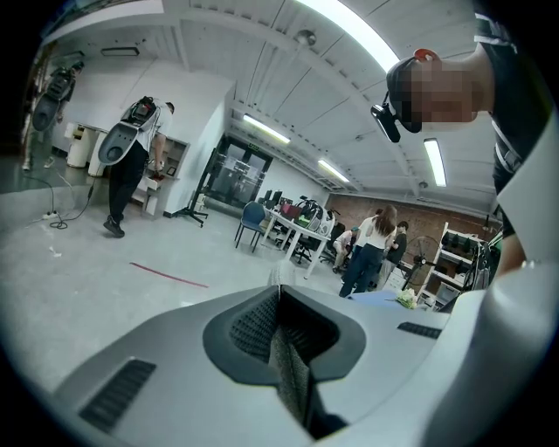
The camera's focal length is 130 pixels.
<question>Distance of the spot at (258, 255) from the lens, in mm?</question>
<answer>About 2341 millimetres</answer>
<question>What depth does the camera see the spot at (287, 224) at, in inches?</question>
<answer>About 88 inches</answer>
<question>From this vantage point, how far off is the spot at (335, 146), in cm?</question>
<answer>About 311 centimetres</answer>
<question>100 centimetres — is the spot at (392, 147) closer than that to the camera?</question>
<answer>No</answer>
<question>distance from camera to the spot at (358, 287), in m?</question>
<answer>About 1.82 metres</answer>
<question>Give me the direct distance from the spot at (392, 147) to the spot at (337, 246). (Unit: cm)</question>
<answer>About 258 centimetres</answer>
